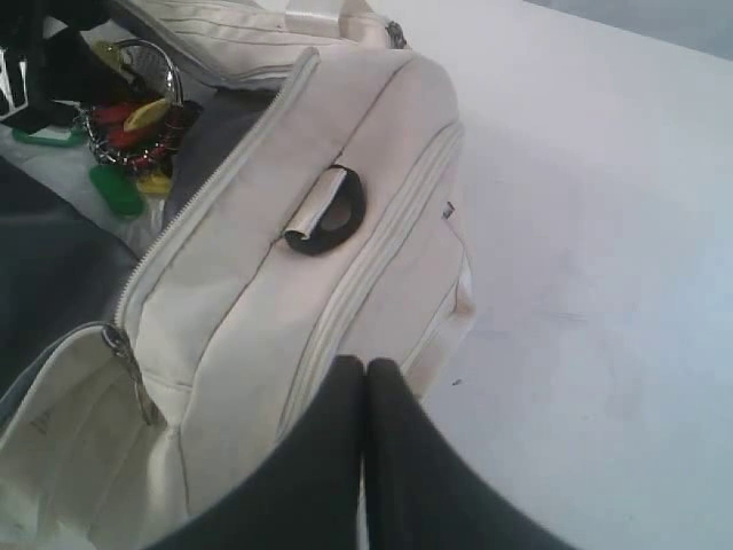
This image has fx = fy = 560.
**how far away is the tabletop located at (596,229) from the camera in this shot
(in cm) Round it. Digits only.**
49

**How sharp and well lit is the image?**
The lighting is soft and fairly even, and the picture is slightly soft and grainy.

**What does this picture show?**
An open, pale pinkish-cream zippered bag lies on a light surface, with dark gripper parts visible at the edges of the view.

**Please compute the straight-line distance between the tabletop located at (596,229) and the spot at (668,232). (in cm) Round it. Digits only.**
6

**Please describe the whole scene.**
A pale fabric bag with several zippers sits open on a whitish surface, with a dark lining or cloth showing at the left. Near the upper left is a cluster of small colourful items in red, yellow and green, along with a metal ring and a beaded or chain-like loop. A dark, pointed gripper shape rises from the bottom edge, and the right side of the surface is mostly bare.

